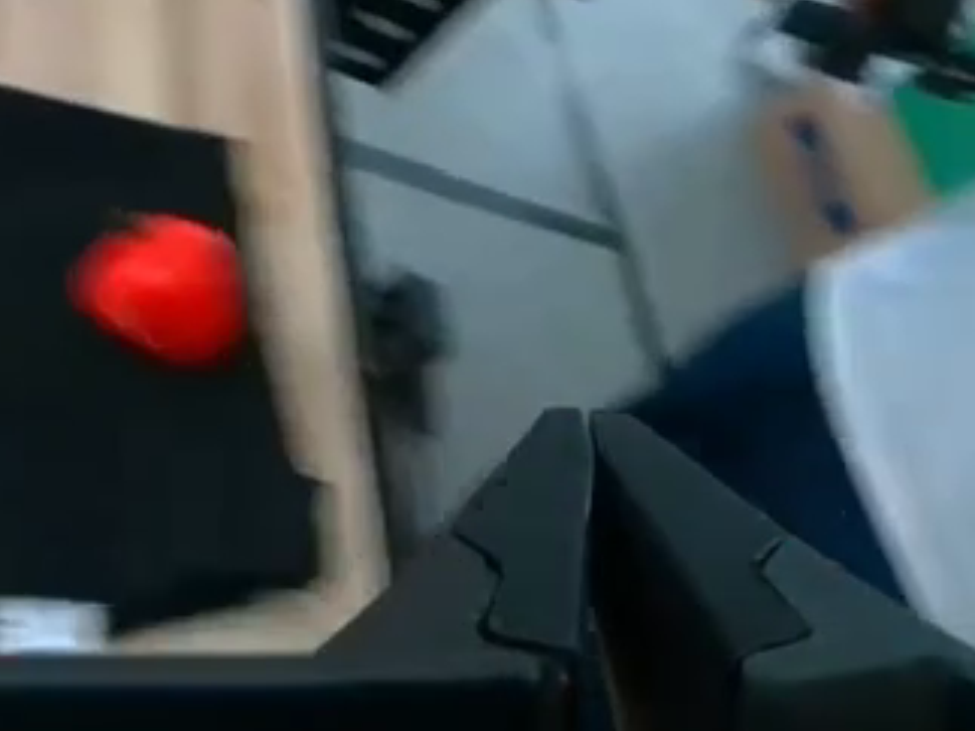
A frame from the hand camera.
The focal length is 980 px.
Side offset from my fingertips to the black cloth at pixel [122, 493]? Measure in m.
0.168 metres to the left.
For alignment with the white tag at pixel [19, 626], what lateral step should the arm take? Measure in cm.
18.6 centimetres to the left.
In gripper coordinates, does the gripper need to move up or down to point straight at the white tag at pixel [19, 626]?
Down.
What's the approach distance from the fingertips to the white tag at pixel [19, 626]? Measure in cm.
About 18.7 centimetres.
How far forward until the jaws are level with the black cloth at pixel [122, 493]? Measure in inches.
About 9.6 inches.
